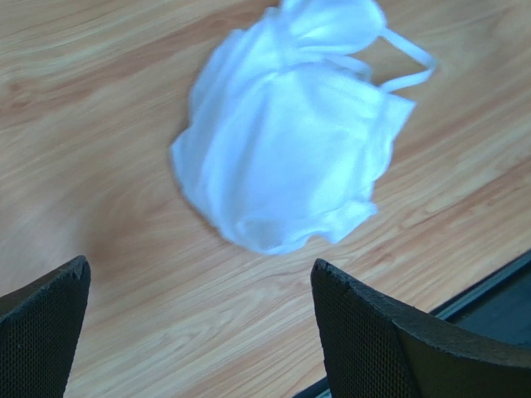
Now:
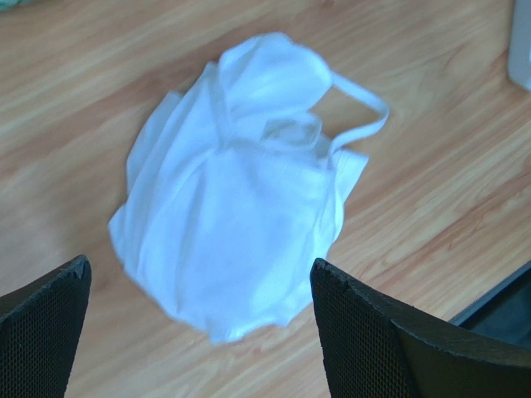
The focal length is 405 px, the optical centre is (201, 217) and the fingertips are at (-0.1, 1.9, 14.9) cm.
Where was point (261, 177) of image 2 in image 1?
[320, 97]
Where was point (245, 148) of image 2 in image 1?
[307, 69]
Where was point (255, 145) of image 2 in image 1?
[317, 66]
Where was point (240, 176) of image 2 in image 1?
[301, 96]
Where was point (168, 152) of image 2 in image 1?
[235, 74]
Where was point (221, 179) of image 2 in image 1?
[283, 98]
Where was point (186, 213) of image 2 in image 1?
[248, 130]
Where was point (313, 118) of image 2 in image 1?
[363, 66]
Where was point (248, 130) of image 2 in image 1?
[308, 59]
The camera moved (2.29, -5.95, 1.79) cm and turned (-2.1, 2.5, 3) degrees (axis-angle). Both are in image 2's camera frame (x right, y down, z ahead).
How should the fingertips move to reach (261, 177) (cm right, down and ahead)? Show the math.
In image 1: (320, 97)
Lens distortion: small
With the camera's turn undone = (320, 97) rotated by (2.1, -2.5, -3) degrees = (296, 77)
Shift in y = 77 - 177 = -100 px
Pixels from centre = 77 - 217 = -140 px
Depth = (focal length · move down - pixels from centre · move ahead) / shift = (405 · (-5.95) - (-140) · 1.79) / (-100) = (-2409.75 - (-250.6)) / (-100) = -2159.15 / (-100) = 21.6 cm
Right of the camera = (x - centre x) · depth / focal length = (261 - 201) · 21.6 / 405 = 3.2 cm
Down from the camera = (y - centre y) · depth / focal length = (177 - 217) · 21.6 / 405 = -2.1 cm
From the fingertips = (right, down, depth) - fingertips = (3.2, -2.1, 21.6) - (-0.1, 1.9, 14.9) = (3.3, -4.0, 6.7) cm
Between the fingers? no
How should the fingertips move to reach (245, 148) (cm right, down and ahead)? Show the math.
In image 1: (307, 69)
Lens distortion: small
With the camera's turn undone = (307, 69) rotated by (2.1, -2.5, -3) degrees = (281, 49)
Shift in y = 49 - 148 = -99 px
Pixels from centre = 49 - 217 = -168 px
Depth = (focal length · move down - pixels from centre · move ahead) / shift = (405 · (-5.95) - (-168) · 1.79) / (-99) = (-2409.75 - (-300.72)) / (-99) = -2109.03 / (-99) = 21.3 cm
Right of the camera = (x - centre x) · depth / focal length = (245 - 201) · 21.3 / 405 = 2.3 cm
Down from the camera = (y - centre y) · depth / focal length = (148 - 217) · 21.3 / 405 = -3.6 cm
From the fingertips = (right, down, depth) - fingertips = (2.3, -3.6, 21.3) - (-0.1, 1.9, 14.9) = (2.4, -5.5, 6.4) cm
Between the fingers? no
